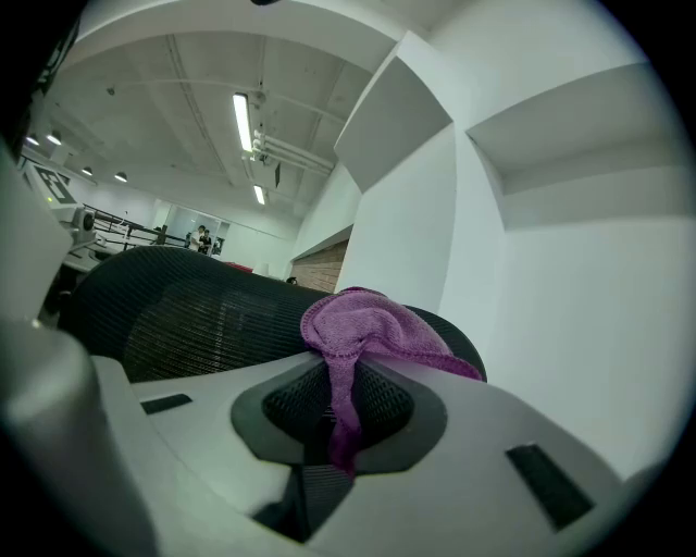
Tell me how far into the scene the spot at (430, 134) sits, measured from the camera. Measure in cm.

26.5 cm.

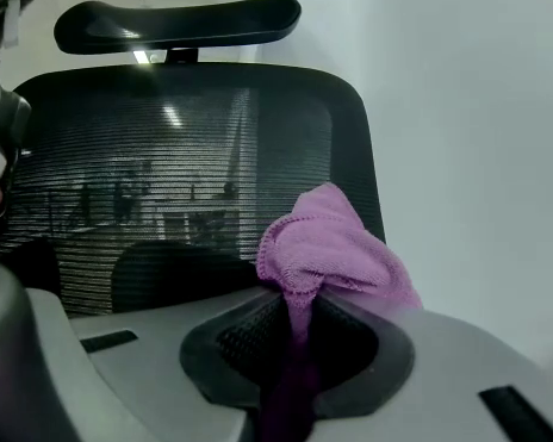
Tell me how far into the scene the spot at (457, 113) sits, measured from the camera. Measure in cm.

11.7 cm.

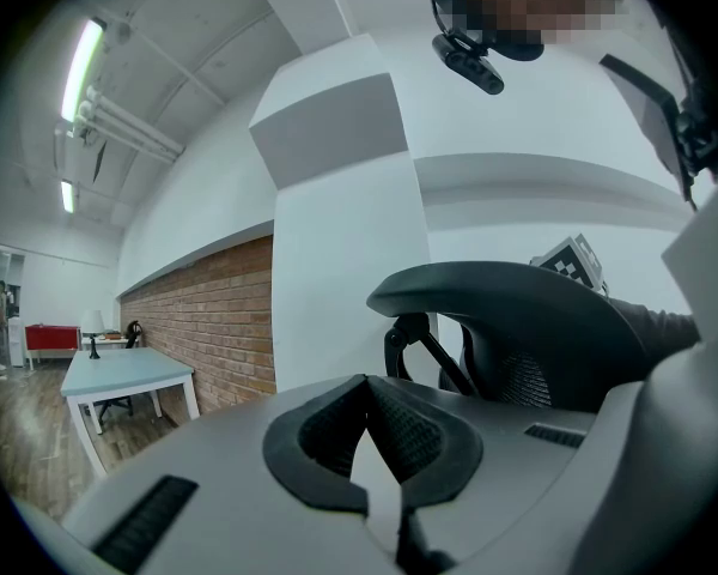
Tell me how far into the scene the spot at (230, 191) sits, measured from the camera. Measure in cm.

67.1 cm.

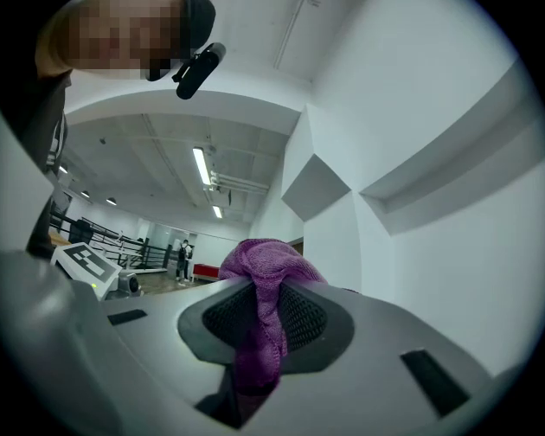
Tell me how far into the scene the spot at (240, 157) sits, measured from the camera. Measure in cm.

252.9 cm.

